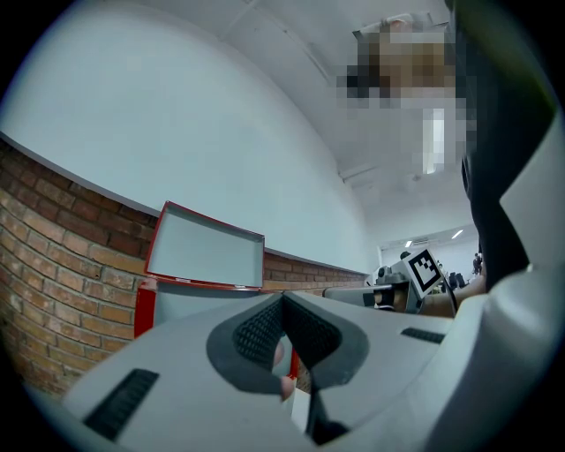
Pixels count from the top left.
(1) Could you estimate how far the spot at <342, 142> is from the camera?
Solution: 173.0 centimeters.
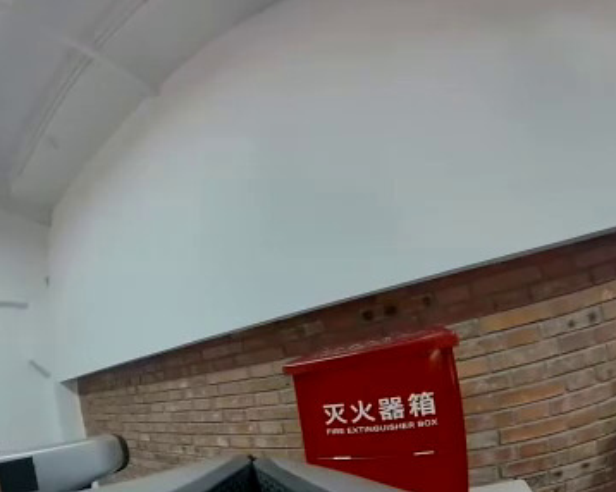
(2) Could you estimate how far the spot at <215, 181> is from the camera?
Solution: 108.8 centimeters.
